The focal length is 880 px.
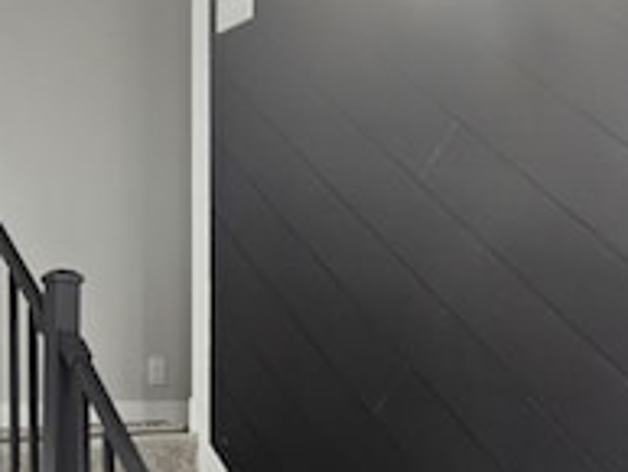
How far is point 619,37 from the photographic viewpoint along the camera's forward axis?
192 centimetres

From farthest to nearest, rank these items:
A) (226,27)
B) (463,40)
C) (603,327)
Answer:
(226,27), (463,40), (603,327)

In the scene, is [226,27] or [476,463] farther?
[226,27]

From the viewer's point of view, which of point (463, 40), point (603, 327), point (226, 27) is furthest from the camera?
point (226, 27)

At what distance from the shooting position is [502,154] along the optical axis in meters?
2.08

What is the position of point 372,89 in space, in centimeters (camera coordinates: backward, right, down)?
(-239, 16, -38)

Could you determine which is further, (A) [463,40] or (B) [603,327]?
(A) [463,40]

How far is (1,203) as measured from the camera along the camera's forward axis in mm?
3836

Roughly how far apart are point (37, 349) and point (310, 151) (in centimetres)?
106

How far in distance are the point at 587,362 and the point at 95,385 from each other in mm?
1019

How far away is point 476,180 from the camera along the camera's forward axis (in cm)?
212

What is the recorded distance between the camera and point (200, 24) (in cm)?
301

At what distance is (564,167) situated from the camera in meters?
1.97

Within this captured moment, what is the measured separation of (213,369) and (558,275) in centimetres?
121

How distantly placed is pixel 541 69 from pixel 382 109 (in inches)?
18.3

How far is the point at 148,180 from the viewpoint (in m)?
4.43

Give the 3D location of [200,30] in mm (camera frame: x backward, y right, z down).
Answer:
(-3001, -368, -656)

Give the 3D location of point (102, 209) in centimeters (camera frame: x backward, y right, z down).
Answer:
(-421, -99, -10)

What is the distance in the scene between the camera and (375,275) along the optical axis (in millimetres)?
2302

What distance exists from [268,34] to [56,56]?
1.78m

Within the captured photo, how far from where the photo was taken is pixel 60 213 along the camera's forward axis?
13.3 feet

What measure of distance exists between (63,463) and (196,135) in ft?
5.06
